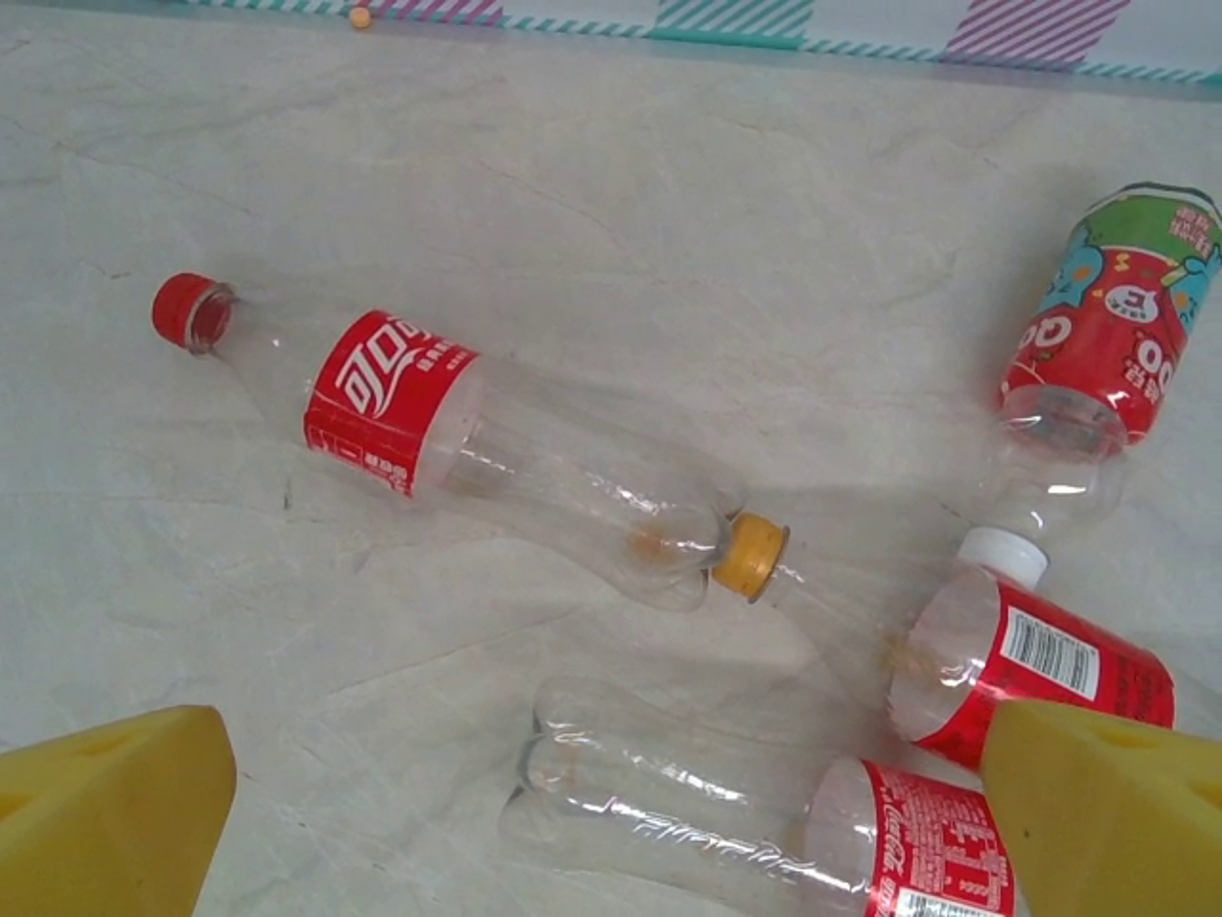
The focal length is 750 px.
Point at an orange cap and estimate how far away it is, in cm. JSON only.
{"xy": [755, 556], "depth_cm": 27.6}
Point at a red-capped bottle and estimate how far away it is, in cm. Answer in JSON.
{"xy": [401, 411], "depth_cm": 26.7}
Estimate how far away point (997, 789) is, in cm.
9.1
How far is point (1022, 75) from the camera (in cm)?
43.6
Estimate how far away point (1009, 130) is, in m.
0.415
